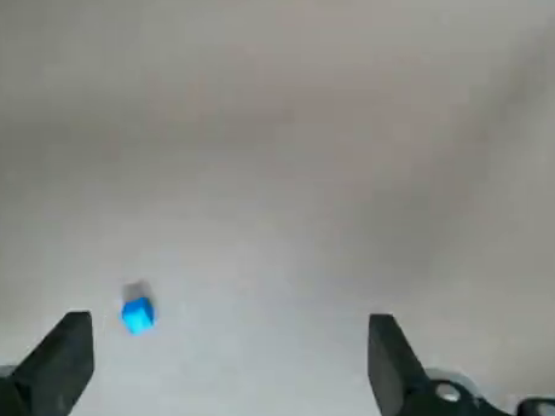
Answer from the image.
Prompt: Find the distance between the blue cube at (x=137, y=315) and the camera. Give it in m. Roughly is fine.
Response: 0.39m

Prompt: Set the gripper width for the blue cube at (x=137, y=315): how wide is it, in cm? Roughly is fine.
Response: 3cm

